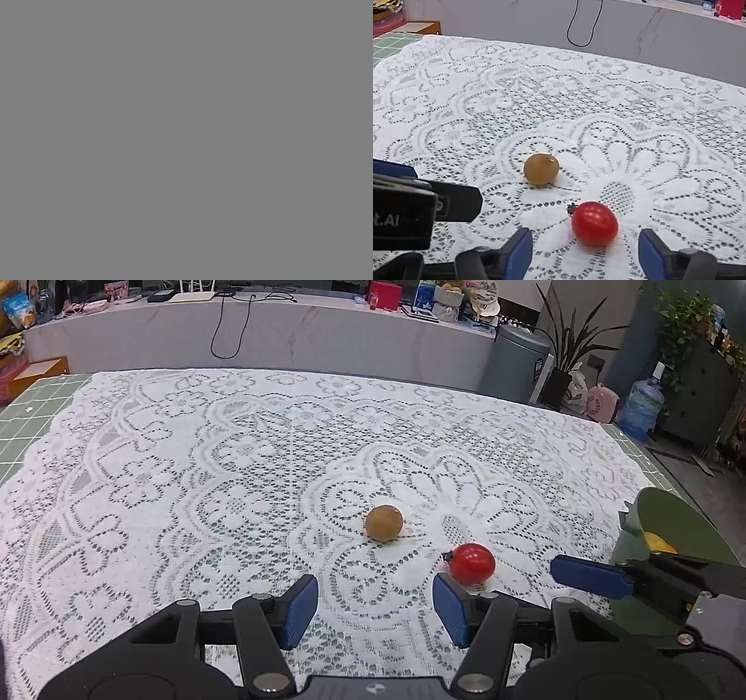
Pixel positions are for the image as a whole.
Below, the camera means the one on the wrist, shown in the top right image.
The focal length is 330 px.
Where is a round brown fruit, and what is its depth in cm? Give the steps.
Location: (541, 168)
Opposite edges: (523, 170), (559, 170)
Span in the image = 559 - 523 = 36 px
Actual span ~ 2.9 cm
Depth = focal length * actual span / span in the image = 330 * 2.9 / 36 = 26.6 cm
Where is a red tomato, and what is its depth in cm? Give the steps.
Location: (594, 224)
Opposite edges: (589, 201), (600, 249)
Span in the image = sqrt((600 - 589)**2 + (249 - 201)**2) = 49 px
Actual span ~ 3.3 cm
Depth = focal length * actual span / span in the image = 330 * 3.3 / 49 = 22.2 cm
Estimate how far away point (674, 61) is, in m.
1.46
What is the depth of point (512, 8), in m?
1.54
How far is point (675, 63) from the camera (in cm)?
146.1
